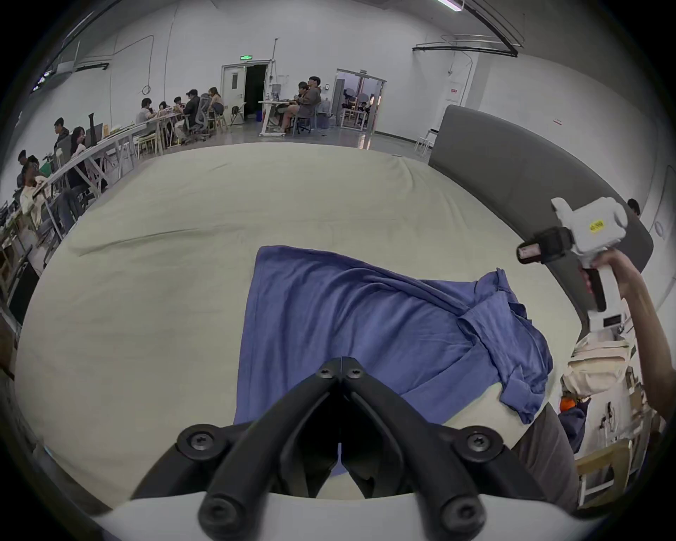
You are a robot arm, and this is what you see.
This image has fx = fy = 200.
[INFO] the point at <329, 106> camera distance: 490.3 cm
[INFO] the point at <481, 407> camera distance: 20.0 cm
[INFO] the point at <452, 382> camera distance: 22.5 cm
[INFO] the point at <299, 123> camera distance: 358.0 cm
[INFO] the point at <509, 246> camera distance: 59.2 cm
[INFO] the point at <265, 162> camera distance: 70.4 cm
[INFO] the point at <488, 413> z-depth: 19.3 cm
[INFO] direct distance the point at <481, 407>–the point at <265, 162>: 96.2 cm
